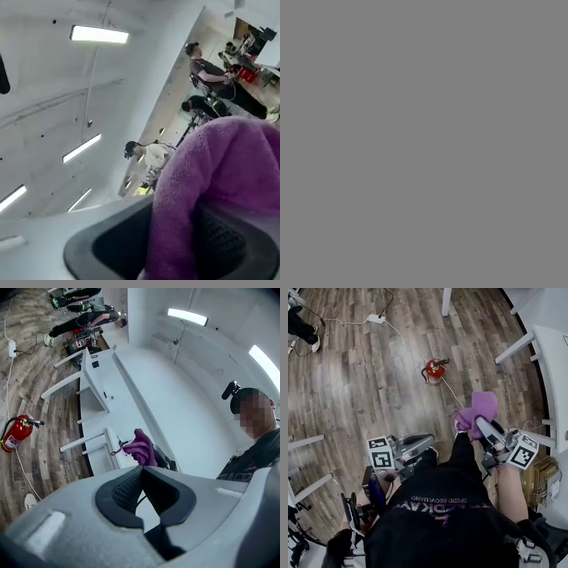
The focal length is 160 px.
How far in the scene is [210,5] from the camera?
2.36m

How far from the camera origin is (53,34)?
1981 mm

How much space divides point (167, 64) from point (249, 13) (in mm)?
2081

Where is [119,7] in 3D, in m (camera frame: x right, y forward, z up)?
(-0.476, 2.280, 2.298)

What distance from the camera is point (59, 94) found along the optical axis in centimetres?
292.2

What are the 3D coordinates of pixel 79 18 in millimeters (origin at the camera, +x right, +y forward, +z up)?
(-1023, 2011, 1800)

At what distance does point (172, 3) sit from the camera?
2.65 m

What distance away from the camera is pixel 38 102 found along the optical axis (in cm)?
260.4

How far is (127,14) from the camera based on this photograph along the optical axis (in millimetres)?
2527

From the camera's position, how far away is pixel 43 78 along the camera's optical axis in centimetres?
238.0

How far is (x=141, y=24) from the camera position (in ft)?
9.96

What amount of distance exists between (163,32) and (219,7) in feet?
4.44

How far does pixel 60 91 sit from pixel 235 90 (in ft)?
9.93

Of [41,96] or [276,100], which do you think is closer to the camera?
[276,100]

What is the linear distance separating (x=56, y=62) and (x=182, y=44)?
2.54 m

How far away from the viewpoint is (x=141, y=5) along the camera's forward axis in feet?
8.49

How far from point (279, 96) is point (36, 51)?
3.69m

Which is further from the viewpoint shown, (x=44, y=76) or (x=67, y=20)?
(x=44, y=76)

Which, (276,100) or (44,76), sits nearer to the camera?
(276,100)

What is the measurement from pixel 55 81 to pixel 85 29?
121.5 cm

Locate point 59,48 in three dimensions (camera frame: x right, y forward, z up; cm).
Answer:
(-135.1, 224.2, 140.6)
